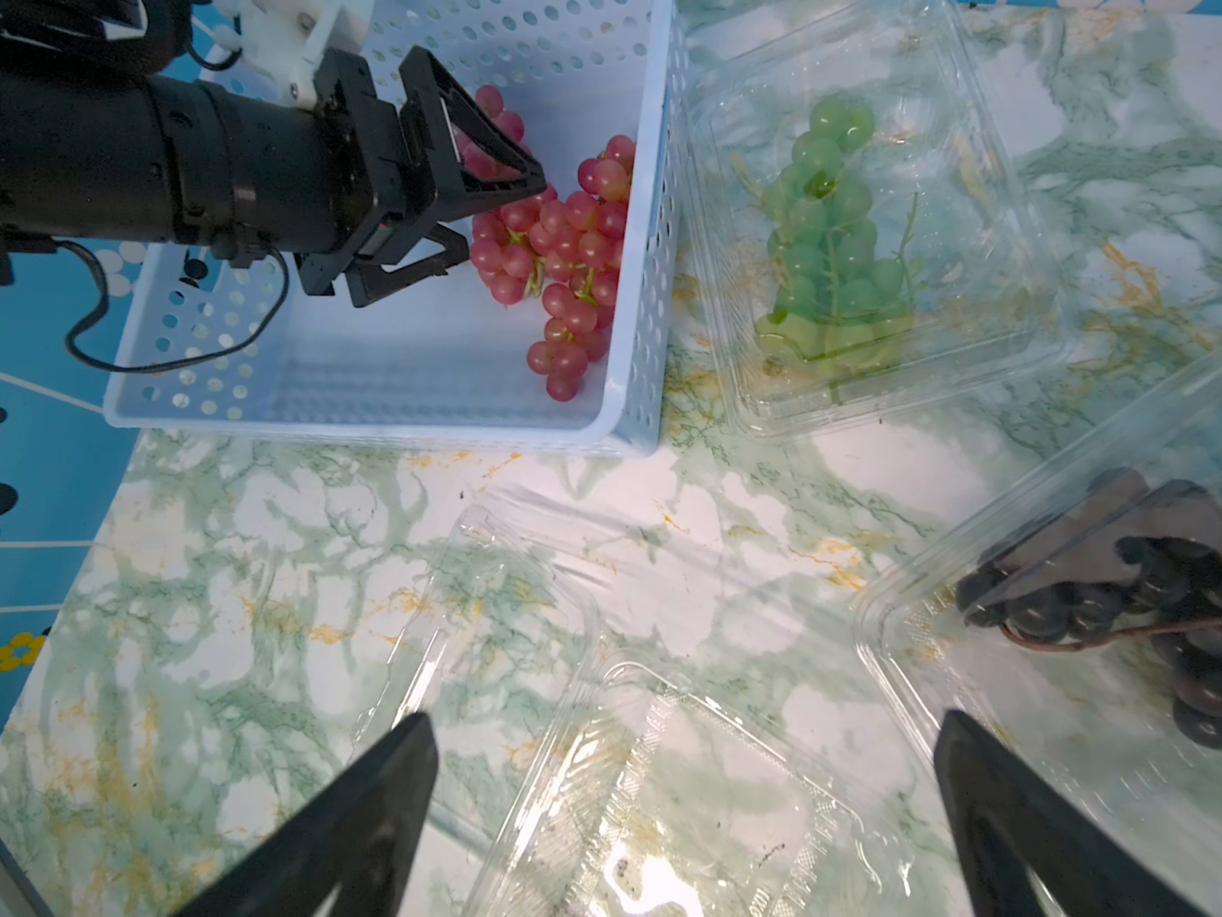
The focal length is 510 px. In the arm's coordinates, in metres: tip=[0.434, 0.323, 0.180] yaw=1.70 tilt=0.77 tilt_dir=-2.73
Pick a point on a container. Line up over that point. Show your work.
Container: at (874, 259)
Spot straight below the gripper: (762, 655)
Error right in the picture ≈ 0.064 m
Error up in the picture ≈ 0.172 m
Picture right, in the arm's axes = (cos(yaw), sin(yaw)) = (cos(1.70), sin(1.70)) = (-0.129, 0.992)
Picture up, in the arm's axes = (-sin(yaw), cos(yaw)) = (-0.992, -0.129)
Move = error right × picture right + error up × picture up = 0.064 × (-0.129, 0.992) + 0.172 × (-0.992, -0.129) = (-0.179, 0.041) m
New position = tip + move = (0.434, 0.323) + (-0.179, 0.041) = (0.255, 0.364) m
Length of the move = √((-0.179)² + 0.041²) = 0.184 m
Lined up already (within 0.02 m)? 0.184 ≥ 0.02, so no
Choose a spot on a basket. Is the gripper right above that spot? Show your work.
Basket: at (406, 371)
Spot straight below the gripper: (762, 655)
Error right in the picture ≈ -0.232 m
Error up in the picture ≈ 0.162 m
Picture right, in the arm's axes = (cos(yaw), sin(yaw)) = (cos(1.70), sin(1.70)) = (-0.129, 0.992)
Picture up, in the arm's axes = (-sin(yaw), cos(yaw)) = (-0.992, -0.129)
Move = error right × picture right + error up × picture up = -0.232 × (-0.129, 0.992) + 0.162 × (-0.992, -0.129) = (-0.131, -0.251) m
New position = tip + move = (0.434, 0.323) + (-0.131, -0.251) = (0.303, 0.072) m
Length of the move = √((-0.131)² + (-0.251)²) = 0.283 m
Lined up (within 0.02 m)? 0.283 ≥ 0.02, so no
